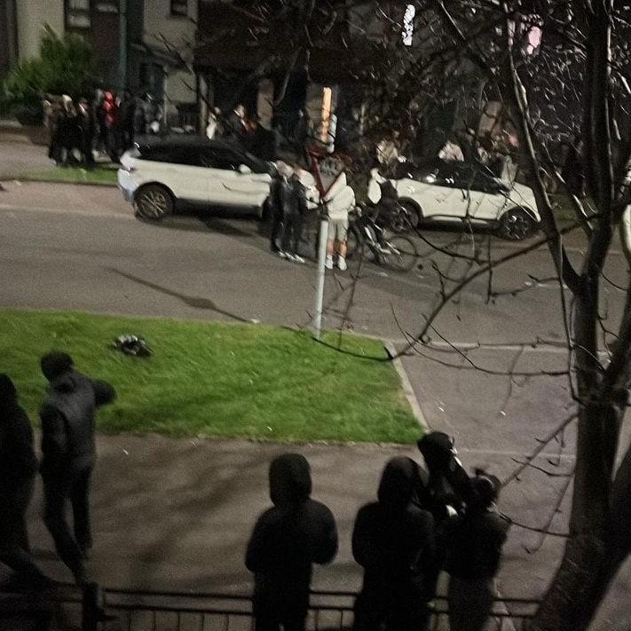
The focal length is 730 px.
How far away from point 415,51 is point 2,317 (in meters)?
5.71

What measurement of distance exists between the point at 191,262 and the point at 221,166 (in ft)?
11.3

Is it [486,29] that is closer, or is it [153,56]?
[486,29]

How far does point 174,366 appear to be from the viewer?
805cm

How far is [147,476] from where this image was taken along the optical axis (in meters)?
5.97

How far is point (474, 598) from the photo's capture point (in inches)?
157

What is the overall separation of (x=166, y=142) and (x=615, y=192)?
12268 millimetres

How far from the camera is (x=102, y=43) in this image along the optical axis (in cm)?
2850

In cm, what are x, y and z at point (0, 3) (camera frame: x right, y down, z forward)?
(-1221, -1207, 2845)

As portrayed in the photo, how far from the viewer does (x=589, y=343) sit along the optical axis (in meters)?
3.83

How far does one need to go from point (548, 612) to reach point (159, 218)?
12.5 metres

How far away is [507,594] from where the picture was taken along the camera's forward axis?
16.5ft

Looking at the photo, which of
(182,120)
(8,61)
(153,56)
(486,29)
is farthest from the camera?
(8,61)

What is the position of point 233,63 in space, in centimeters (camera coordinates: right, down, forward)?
(-211, -652, 1898)

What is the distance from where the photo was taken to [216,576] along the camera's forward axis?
488cm

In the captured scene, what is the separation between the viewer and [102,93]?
66.3 ft

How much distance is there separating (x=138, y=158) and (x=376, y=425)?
953 centimetres

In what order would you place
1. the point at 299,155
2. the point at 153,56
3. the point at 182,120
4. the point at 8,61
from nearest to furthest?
1. the point at 299,155
2. the point at 153,56
3. the point at 182,120
4. the point at 8,61

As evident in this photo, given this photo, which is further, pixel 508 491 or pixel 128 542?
pixel 508 491

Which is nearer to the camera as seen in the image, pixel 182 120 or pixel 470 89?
pixel 470 89

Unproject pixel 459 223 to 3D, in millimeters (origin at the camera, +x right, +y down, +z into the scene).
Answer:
(3167, -2033, 16172)

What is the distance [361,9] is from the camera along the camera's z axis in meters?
14.8

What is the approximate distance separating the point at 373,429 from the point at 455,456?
8.26ft
